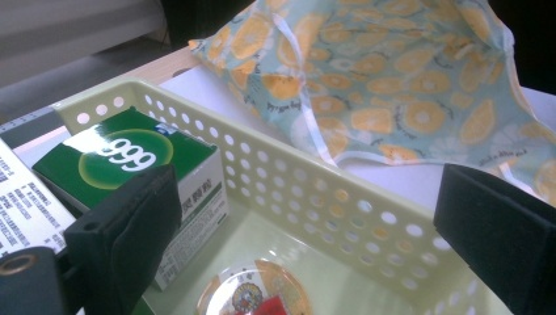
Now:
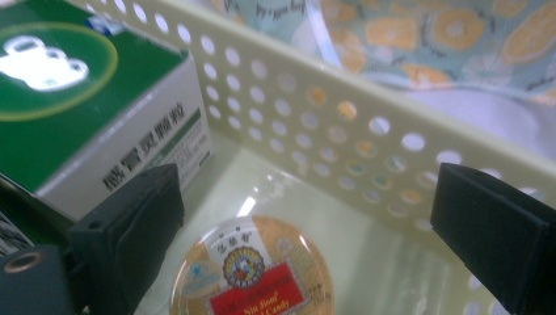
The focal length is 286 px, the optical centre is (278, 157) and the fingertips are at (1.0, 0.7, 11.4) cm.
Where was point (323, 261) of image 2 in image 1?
[306, 296]
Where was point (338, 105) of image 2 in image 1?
[315, 181]
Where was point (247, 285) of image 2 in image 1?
[248, 311]
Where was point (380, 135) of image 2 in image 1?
[344, 202]
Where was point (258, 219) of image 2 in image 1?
[259, 263]
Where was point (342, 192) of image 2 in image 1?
[325, 245]
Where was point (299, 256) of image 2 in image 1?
[288, 291]
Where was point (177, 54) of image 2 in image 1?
[210, 147]
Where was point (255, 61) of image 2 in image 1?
[259, 150]
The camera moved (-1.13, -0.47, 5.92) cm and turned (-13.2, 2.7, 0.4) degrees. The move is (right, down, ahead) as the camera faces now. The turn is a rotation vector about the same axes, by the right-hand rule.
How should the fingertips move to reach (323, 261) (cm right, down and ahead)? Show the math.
Same point in image 1: (306, 296)
Lens distortion: small
With the camera's turn undone = (306, 296) rotated by (13.2, -2.7, -0.4) degrees = (291, 221)
Disparity in y = 221 - 261 = -40 px
Pixels from centre = 221 - 157 = 64 px
Depth = (focal length · move down - pixels from centre · move ahead) / disparity = (286 · (-0.47) - 64 · 5.92) / (-40) = (-134.42 - 378.88) / (-40) = -513.3 / (-40) = 12.8 cm
Right of the camera = (x - centre x) · depth / focal length = (323 - 278) · 12.8 / 286 = 2.0 cm
Down from the camera = (y - centre y) · depth / focal length = (261 - 157) · 12.8 / 286 = 4.7 cm
Offset = (right, down, depth) - fingertips = (2.0, 4.7, 12.8) - (1.0, 0.7, 11.4) = (1.0, 4.0, 1.4) cm
Between the fingers? no
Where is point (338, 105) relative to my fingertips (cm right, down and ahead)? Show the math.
Same point in image 1: (315, 181)
Lens distortion: small
With the camera's turn undone = (315, 181) rotated by (13.2, -2.7, -0.4) degrees = (301, 115)
Disparity in x = 301 - 338 = -37 px
Pixels from centre = 301 - 278 = 23 px
Depth = (focal length · move right - pixels from centre · move ahead) / disparity = (286 · (-1.13) - 23 · 5.92) / (-37) = (-323.18 - 136.16) / (-37) = -459.34 / (-37) = 12.4 cm
Right of the camera = (x - centre x) · depth / focal length = (338 - 278) · 12.4 / 286 = 2.6 cm
Down from the camera = (y - centre y) · depth / focal length = (105 - 157) · 12.4 / 286 = -2.3 cm
Offset = (right, down, depth) - fingertips = (2.6, -2.3, 12.4) - (1.0, 0.7, 11.4) = (1.6, -3.0, 1.0) cm
Between the fingers? no
